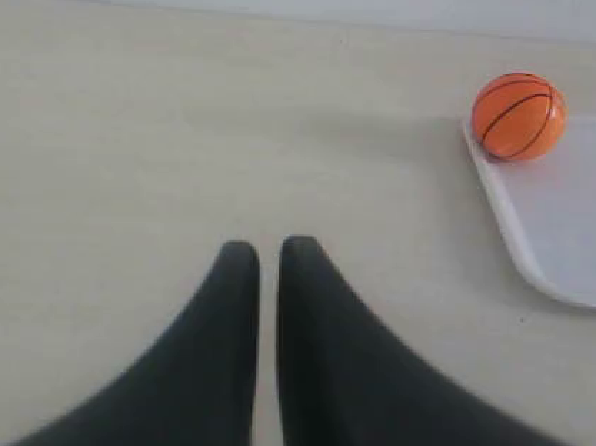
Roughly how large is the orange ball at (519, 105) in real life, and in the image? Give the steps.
Real span ≈ 5.7 cm
Endpoints: (519, 73), (519, 159)
Span in the image = 159 - 73 = 86 px
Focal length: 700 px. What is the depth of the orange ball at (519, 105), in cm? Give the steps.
Distance from the camera = focal length * real span / span in the image = 700 * 5.7 / 86 = 46.4 cm
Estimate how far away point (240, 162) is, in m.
0.47
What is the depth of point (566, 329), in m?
0.37
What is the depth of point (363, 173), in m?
0.47
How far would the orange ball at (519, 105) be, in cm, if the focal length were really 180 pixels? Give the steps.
Distance from the camera = focal length * real span / span in the image = 180 * 5.7 / 86 = 11.9 cm
